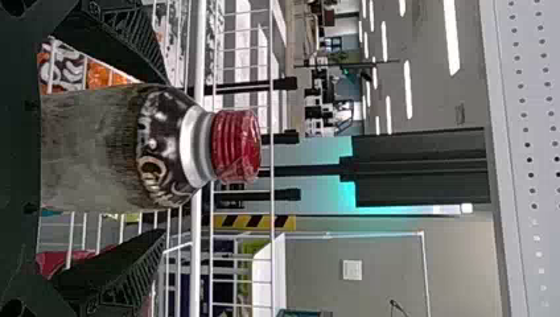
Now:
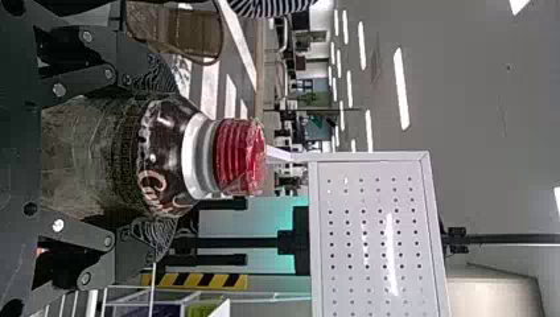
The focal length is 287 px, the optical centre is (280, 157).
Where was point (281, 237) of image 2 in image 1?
[343, 164]
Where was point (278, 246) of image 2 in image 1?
[339, 173]
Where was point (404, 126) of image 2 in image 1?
[453, 70]
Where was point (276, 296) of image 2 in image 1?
[329, 234]
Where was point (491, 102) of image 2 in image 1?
out of view
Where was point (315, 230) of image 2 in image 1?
[489, 41]
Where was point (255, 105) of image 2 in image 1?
[286, 60]
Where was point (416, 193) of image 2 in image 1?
out of view
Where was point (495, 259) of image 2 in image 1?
out of view
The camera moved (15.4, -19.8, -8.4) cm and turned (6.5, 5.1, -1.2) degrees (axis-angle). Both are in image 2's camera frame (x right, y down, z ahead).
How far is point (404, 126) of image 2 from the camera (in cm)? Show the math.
Match in image 1: (453, 70)
Lens distortion: small
With the camera's turn undone = (453, 70) rotated by (-6.5, -5.1, 1.2) degrees = (417, 111)
Shift in y = 111 - 126 = -15 px
Pixels from centre = 111 - 157 = -46 px
Depth = (focal length * move down - pixels from centre * move ahead) / shift = (287 * (-19.8) - (-46) * (-8.4)) / (-15) = (-5682.6 - 386.4) / (-15) = -6069 / (-15) = 404.6 cm
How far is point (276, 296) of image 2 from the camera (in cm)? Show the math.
Match in image 1: (329, 234)
Lens distortion: small
With the camera's turn undone = (329, 234) rotated by (-6.5, -5.1, 1.2) degrees = (302, 270)
Shift in x = 302 - 276 = 26 px
Pixels from centre = 302 - 280 = 22 px
Depth = (focal length * move right - pixels from centre * move ahead) / shift = (287 * 15.4 - 22 * (-8.4)) / 26 = (4419.8 - (-184.8)) / 26 = 4604.6 / 26 = 177.1 cm
